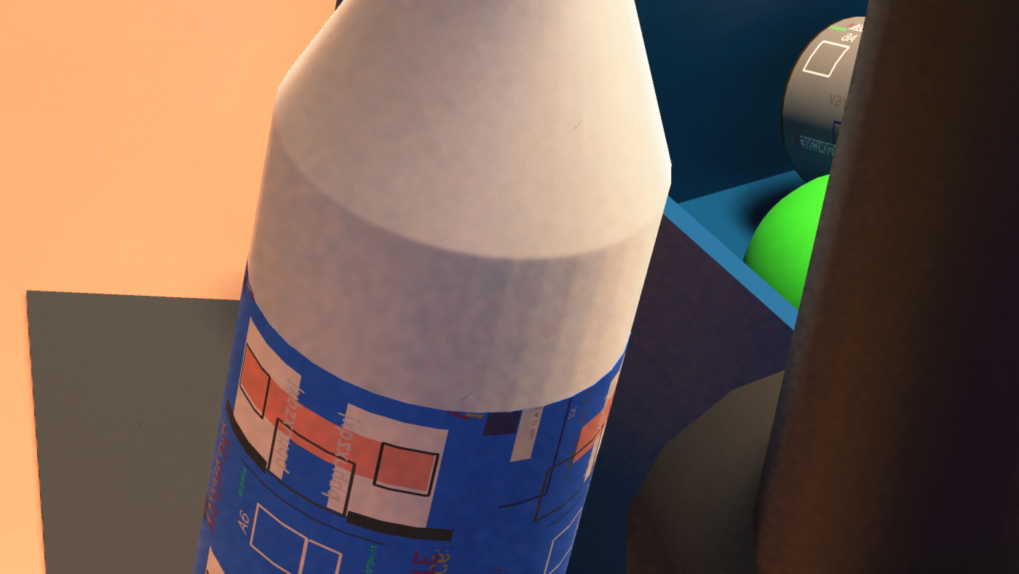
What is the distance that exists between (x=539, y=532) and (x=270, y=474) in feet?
0.177

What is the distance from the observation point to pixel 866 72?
42.4 centimetres

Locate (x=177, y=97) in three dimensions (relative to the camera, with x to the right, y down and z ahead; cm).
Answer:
(-10.0, -5.7, 88.5)

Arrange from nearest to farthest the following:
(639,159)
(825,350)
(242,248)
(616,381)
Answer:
1. (825,350)
2. (639,159)
3. (616,381)
4. (242,248)

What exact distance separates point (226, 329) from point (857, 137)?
392mm

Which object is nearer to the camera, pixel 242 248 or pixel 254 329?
pixel 254 329

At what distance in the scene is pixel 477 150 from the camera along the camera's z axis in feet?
1.704

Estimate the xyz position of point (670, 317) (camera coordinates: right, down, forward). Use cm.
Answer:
(3.7, 0.7, 67.2)

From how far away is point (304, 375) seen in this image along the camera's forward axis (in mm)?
551

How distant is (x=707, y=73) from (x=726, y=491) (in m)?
0.374

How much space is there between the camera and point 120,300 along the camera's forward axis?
2.619 feet

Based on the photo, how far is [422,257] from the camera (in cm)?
52.5

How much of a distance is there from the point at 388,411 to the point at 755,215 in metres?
0.356

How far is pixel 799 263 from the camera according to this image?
77.9cm

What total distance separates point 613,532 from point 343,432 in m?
0.169

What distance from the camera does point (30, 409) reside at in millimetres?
757

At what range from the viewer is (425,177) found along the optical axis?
1.710 ft

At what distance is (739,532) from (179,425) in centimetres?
30.2

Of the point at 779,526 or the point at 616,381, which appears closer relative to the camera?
the point at 779,526

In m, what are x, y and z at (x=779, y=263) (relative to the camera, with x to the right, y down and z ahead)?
(0.072, -0.006, 0.784)

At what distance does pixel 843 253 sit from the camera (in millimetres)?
436

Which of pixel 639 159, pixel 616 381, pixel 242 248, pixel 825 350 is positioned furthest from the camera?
pixel 242 248
